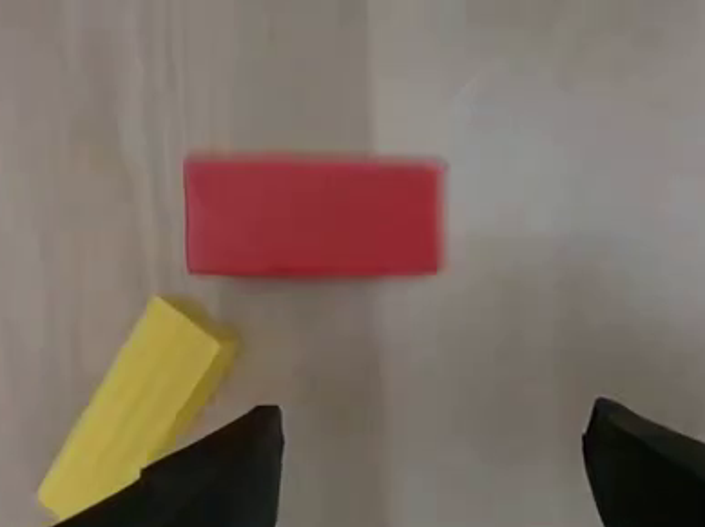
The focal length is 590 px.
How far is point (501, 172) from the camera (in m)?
0.154
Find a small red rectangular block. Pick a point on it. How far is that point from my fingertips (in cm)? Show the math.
Where the fingertips would meet: at (441, 428), depth: about 10.9 cm
Small red rectangular block: at (292, 216), depth: about 14.9 cm
Ahead = object depth - fingertip depth = 14.9 - 10.9 = 4.0 cm
Right of the fingertips: about -3.4 cm
Down from the fingertips: about -4.7 cm
Straight-line distance = sqrt(ahead^2 + right^2 + down^2) = sqrt(4.0^2 + (-3.4)^2 + (-4.7)^2) = 7.0 cm
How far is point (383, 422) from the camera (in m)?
0.163
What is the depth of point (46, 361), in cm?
18.3
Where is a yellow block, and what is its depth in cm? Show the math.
Position in the image: (171, 363)
Opposite edges: (96, 393), (172, 439)
Span in pixels = sqrt((172 - 96)^2 + (439 - 393)^2) = 89 px
Physical span: about 2.6 cm
Distance from the camera = focal length * physical span / span in pixels = 590 * 2.6 / 89 = 17.2 cm
